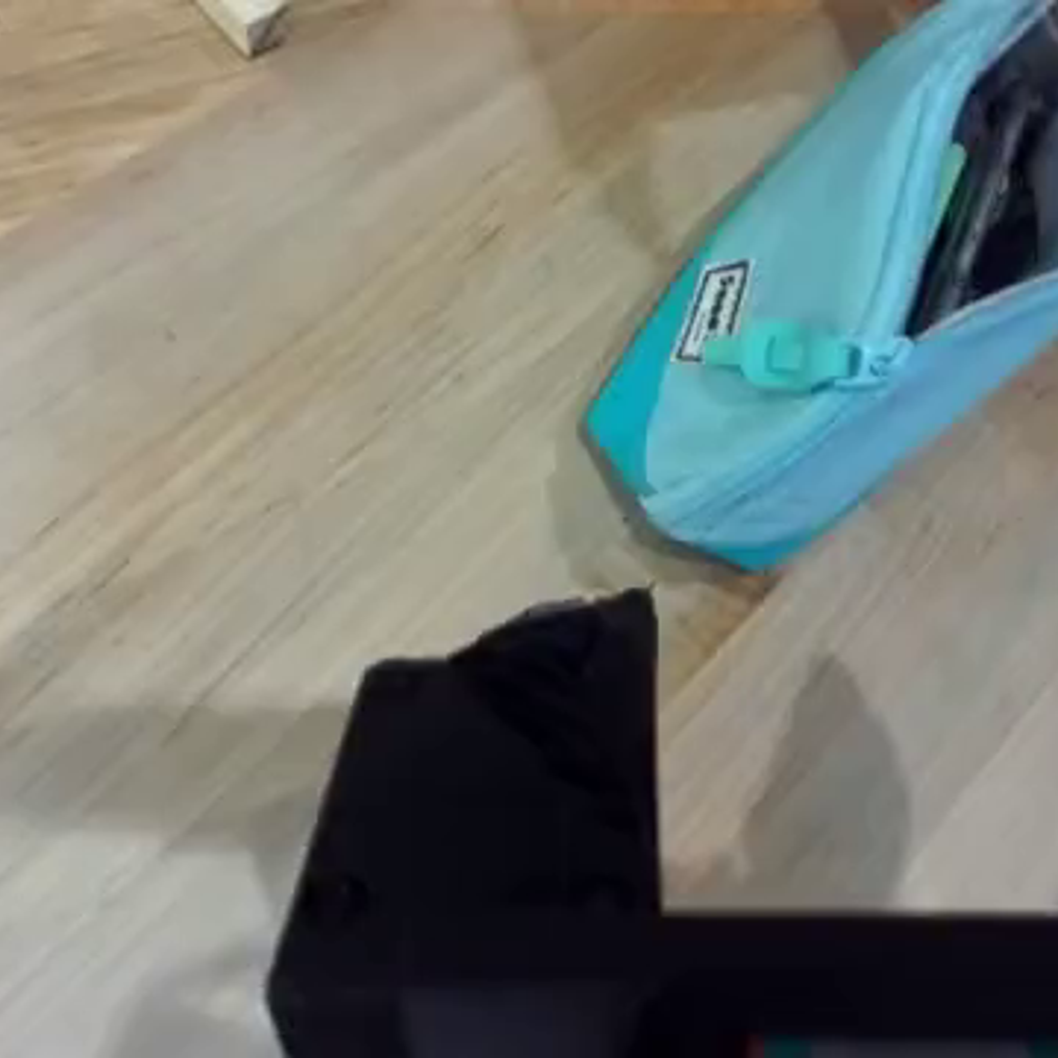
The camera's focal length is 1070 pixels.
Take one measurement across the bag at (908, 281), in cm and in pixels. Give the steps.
True size ≈ 9.5 cm
Endpoints: (794, 142), (995, 387)
Apparent size = √((995 - 794)² + (387 - 142)²) = 317 px
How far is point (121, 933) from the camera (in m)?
0.268
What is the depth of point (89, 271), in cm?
30.5
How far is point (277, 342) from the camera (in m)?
0.316
